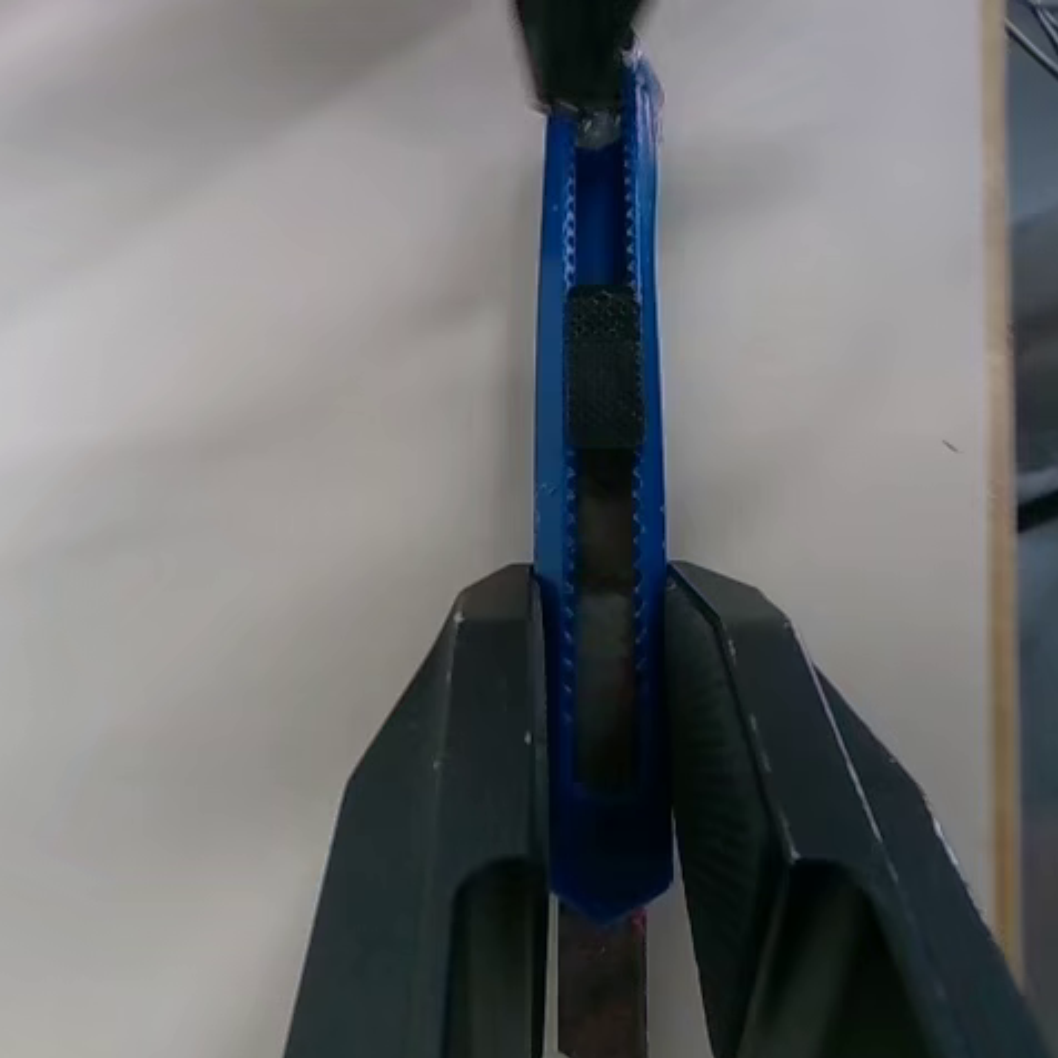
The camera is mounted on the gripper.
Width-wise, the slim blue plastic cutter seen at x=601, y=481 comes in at 0.5 inches.
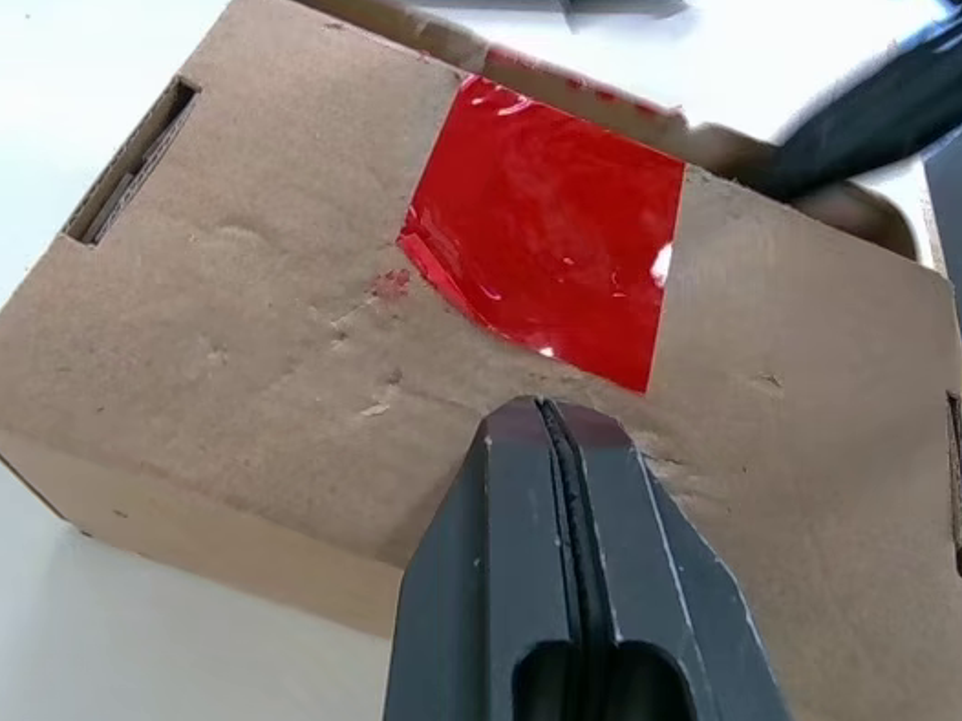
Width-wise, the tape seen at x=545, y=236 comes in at 1.7 inches.
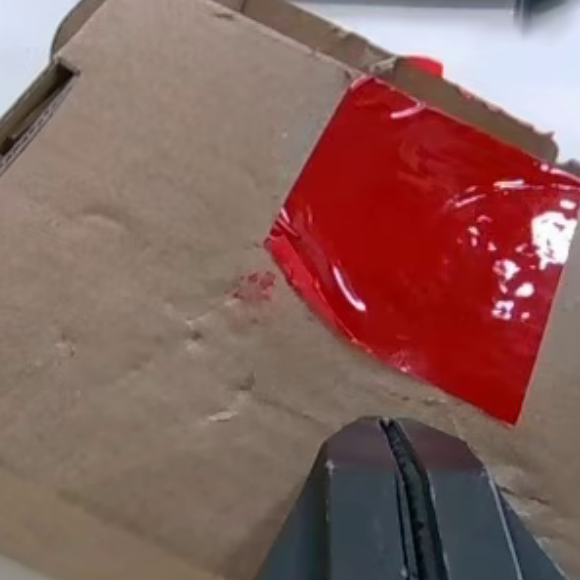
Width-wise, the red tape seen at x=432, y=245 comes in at 1.8 inches.
